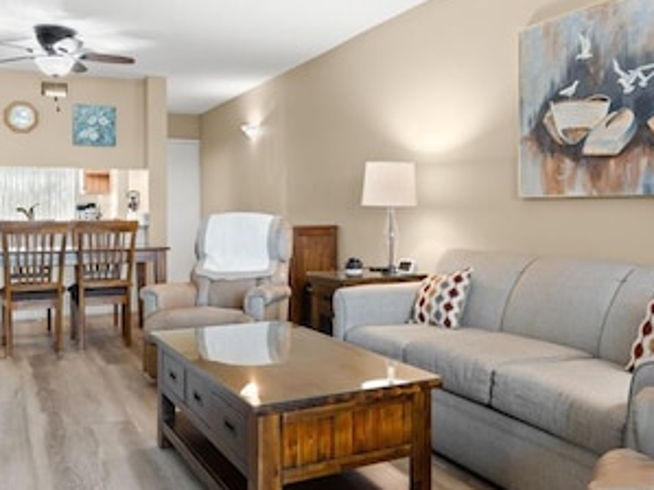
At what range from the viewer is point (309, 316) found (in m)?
4.92

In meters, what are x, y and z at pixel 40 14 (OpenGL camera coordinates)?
(-1.97, 1.59, -4.34)

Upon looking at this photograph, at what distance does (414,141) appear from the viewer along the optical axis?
4.39 metres

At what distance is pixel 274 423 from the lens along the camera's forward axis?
75.1 inches

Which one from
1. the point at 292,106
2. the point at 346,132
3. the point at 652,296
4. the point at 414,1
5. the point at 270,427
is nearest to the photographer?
the point at 270,427

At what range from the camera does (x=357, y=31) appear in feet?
16.1

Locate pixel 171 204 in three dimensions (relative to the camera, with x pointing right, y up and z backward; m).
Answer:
(-2.13, 0.57, -8.79)

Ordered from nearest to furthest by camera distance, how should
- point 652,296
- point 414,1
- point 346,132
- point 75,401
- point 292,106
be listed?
point 652,296 < point 75,401 < point 414,1 < point 346,132 < point 292,106

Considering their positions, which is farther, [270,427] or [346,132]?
[346,132]

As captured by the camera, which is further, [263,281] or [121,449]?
[263,281]

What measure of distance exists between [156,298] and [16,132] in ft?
10.5

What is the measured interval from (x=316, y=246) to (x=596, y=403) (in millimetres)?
3308

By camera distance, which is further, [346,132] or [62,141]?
[62,141]

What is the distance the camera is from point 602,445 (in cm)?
203

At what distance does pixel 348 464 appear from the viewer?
80.9 inches

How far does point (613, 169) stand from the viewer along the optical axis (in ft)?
9.86

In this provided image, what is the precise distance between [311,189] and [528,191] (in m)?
2.66

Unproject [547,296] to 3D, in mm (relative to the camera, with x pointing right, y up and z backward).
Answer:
(1003, -227, -3007)

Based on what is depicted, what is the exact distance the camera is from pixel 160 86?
6576 millimetres

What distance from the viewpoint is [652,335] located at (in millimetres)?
2354

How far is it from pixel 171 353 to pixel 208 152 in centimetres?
618

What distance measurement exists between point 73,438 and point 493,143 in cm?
267

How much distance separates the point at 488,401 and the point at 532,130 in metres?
1.57
